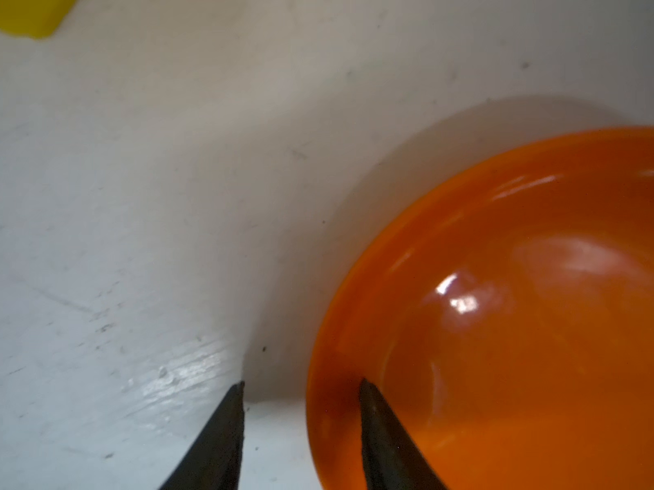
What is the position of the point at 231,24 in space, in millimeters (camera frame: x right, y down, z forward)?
(-26, -56, 72)

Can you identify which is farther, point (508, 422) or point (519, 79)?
point (508, 422)

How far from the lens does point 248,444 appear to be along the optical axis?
0.098 meters

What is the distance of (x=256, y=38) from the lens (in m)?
0.074

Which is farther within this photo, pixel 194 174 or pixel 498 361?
pixel 498 361

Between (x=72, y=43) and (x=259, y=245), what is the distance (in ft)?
0.238

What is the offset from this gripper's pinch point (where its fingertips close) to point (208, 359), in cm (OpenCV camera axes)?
(-3.1, -1.3, -0.4)

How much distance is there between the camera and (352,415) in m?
0.094

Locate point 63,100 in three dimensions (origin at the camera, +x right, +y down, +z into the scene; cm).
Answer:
(-7.4, -3.8, 7.0)

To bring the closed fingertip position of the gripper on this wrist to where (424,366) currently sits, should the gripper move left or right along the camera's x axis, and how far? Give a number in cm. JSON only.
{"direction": "right", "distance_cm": 4.2}

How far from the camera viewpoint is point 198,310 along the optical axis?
0.286 feet

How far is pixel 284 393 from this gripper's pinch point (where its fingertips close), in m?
0.006

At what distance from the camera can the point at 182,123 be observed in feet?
0.248

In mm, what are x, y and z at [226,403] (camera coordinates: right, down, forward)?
(-30, 43, 78)

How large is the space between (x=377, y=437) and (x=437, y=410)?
0.120ft

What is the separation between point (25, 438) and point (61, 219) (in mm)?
76

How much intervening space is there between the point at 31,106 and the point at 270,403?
11.2 cm

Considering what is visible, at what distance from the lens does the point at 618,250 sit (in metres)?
0.092

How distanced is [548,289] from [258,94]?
0.106m

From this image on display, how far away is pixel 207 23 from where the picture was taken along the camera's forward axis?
0.071m

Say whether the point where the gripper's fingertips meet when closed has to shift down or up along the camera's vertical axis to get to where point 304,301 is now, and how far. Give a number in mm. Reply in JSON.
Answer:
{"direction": "up", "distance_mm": 32}

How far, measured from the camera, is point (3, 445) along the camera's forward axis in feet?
0.287

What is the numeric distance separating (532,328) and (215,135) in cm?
11.6

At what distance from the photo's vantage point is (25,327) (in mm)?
81

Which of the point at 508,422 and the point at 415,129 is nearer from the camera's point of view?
the point at 415,129
